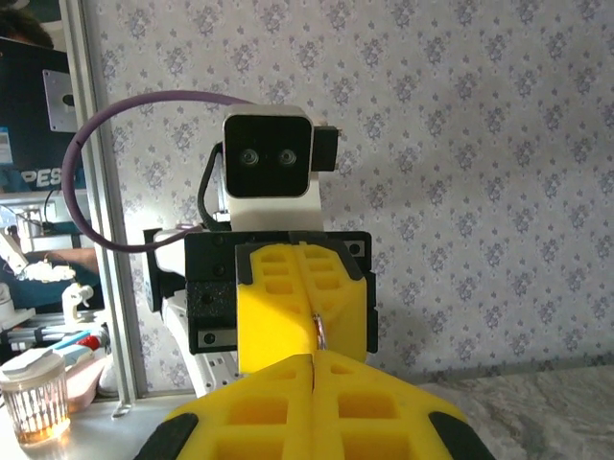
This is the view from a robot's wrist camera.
> How far does the point at column 148, row 32 lie from the point of view of this shot?
[a] 64.7 cm [b] 152.9 cm [c] 42.1 cm [d] 99.4 cm
[a] 64.7 cm
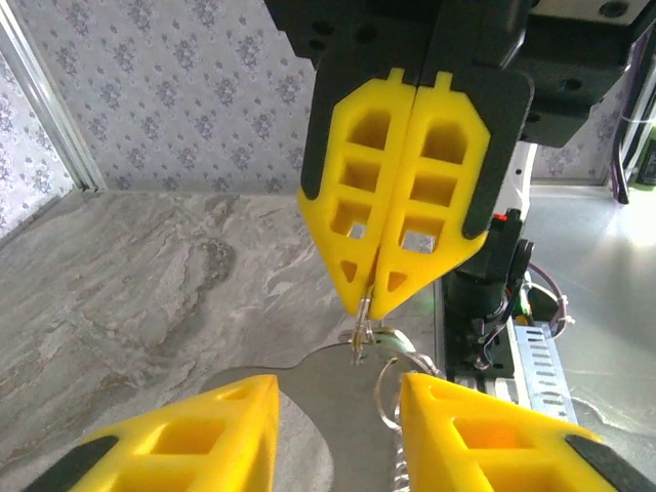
> How far does the point at column 334, row 165 lie from the point of view of this shot?
[a] 5.0 cm [b] 10.6 cm
[b] 10.6 cm
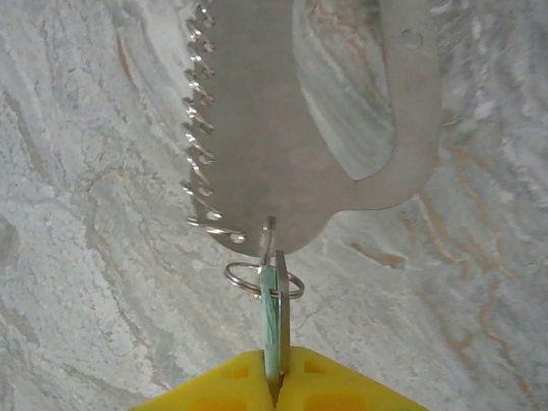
> How far does the point at column 434, row 273 lie from the point of view of this shot?
[a] 16.7 cm [b] 33.6 cm [c] 67.5 cm
[a] 16.7 cm
